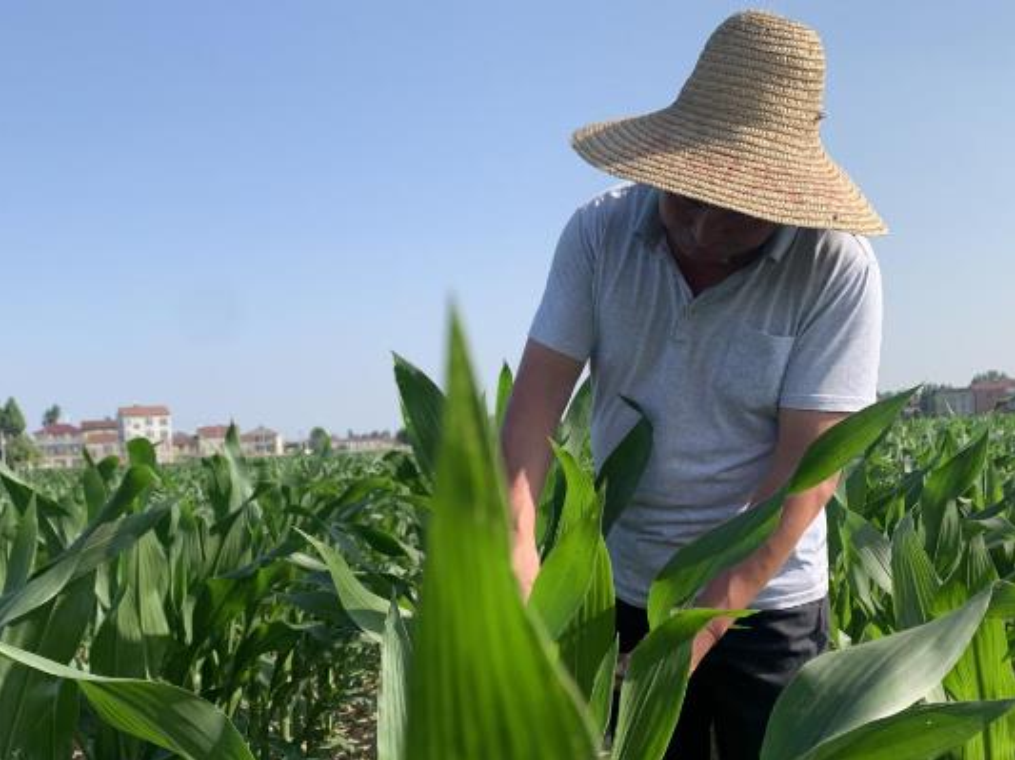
The length of the straw hat near column 741, row 134 is about 0.38 metres.
The straw hat near column 741, row 134 has a depth from the camera of 2.10 metres.
